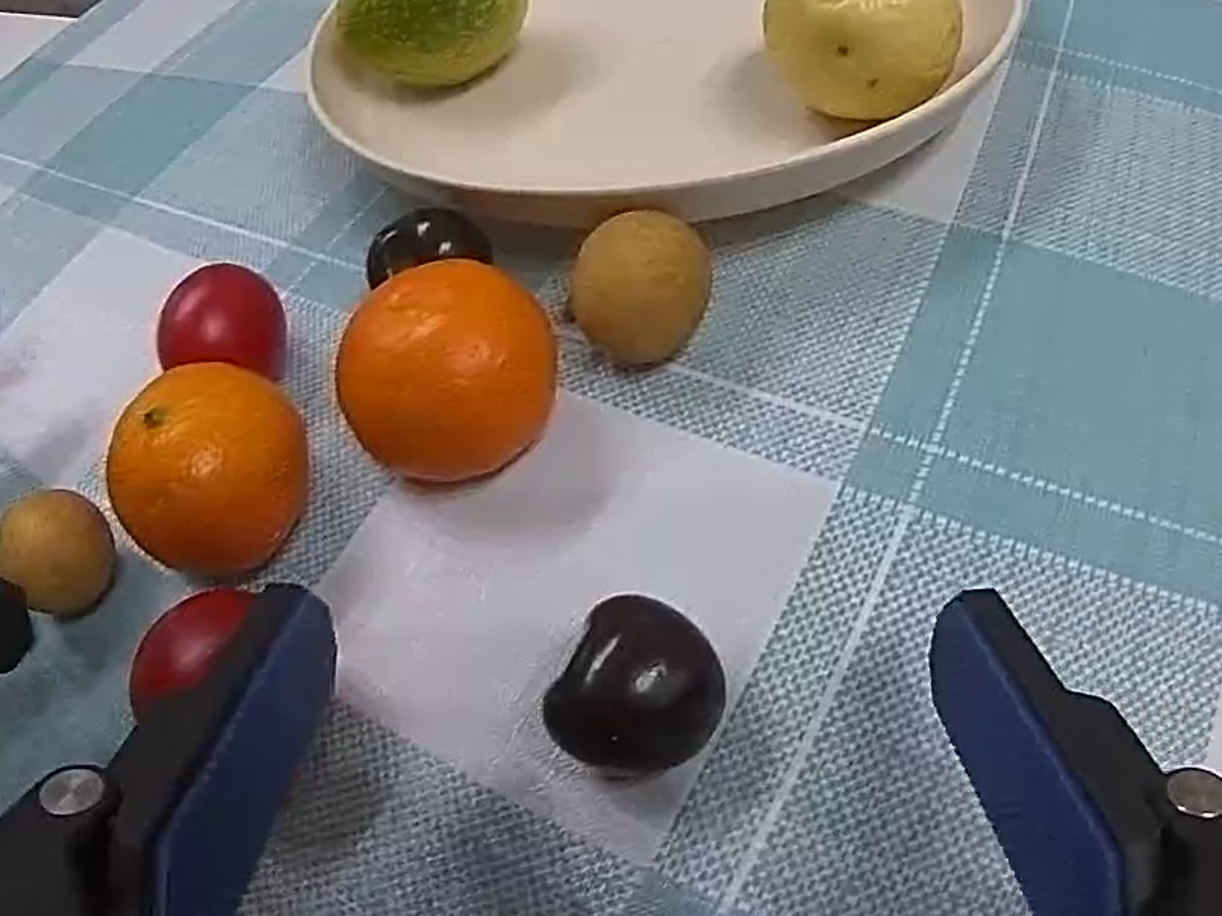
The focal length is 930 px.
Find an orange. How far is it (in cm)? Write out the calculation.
Pixel: (447, 355)
Edges: (445, 261), (445, 482)
Span in pixels = 482 - 261 = 221 px
Real span: about 4.0 cm
Depth = focal length * real span / span in pixels = 930 * 4.0 / 221 = 16.8 cm
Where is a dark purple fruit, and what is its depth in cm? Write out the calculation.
Pixel: (641, 697)
Edges: (573, 654), (713, 734)
Span in pixels = sqrt((713 - 573)^2 + (734 - 654)^2) = 161 px
Real span: about 2.3 cm
Depth = focal length * real span / span in pixels = 930 * 2.3 / 161 = 13.3 cm
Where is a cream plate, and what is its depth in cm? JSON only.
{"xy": [641, 88], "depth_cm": 24.9}
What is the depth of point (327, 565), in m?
0.168
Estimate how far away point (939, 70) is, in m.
0.198
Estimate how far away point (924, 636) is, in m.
0.141
